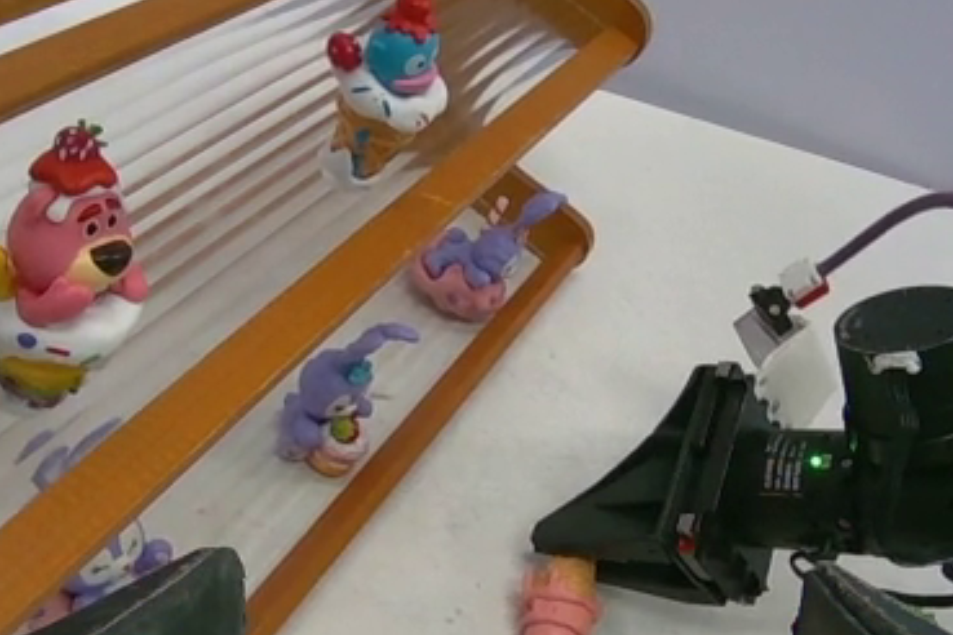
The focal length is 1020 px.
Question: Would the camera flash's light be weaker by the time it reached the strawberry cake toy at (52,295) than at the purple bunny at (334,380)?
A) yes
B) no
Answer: B

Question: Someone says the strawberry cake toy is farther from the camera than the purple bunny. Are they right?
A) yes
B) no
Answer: B

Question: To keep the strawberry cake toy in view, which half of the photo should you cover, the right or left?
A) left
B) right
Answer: B

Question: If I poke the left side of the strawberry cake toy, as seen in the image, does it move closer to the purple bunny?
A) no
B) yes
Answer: B

